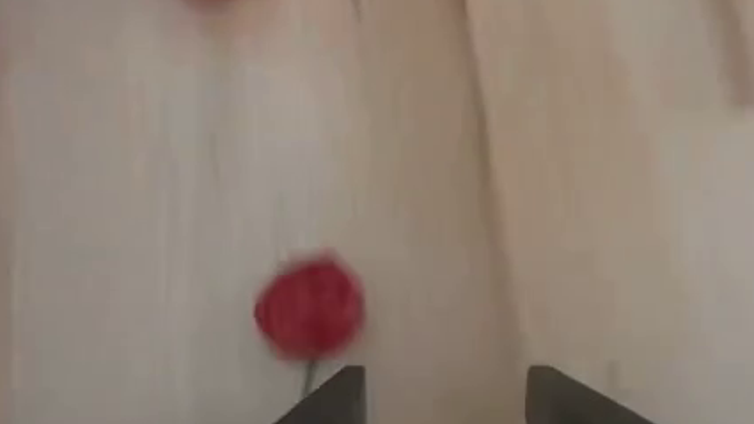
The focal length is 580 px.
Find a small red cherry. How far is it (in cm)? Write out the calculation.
Location: (311, 309)
Edges: (275, 350), (352, 273)
Span in the image = √((352 - 275)² + (350 - 273)²) = 109 px
Physical span ≈ 2.5 cm
Depth = focal length · physical span / span in the image = 580 · 2.5 / 109 = 13.3 cm
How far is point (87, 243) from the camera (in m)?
0.145
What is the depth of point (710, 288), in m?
0.148
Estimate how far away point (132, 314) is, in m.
0.141
